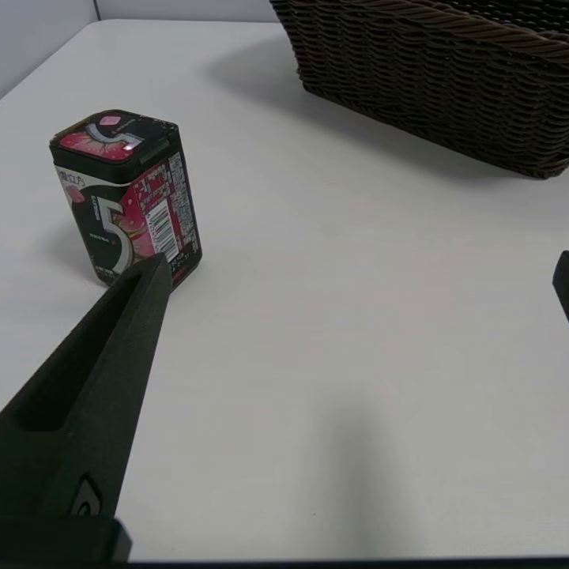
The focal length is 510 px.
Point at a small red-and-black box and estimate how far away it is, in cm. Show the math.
Pixel: (127, 198)
Edge pixels: (73, 214), (189, 188)
Size in pixels = sqrt((189 - 73)^2 + (214 - 188)^2) = 119 px
True size ≈ 5.2 cm
Distance = focal length * true size / size in pixels = 510 * 5.2 / 119 = 22.3 cm
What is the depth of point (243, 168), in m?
0.354
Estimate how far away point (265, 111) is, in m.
0.423
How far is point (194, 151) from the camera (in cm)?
37.3
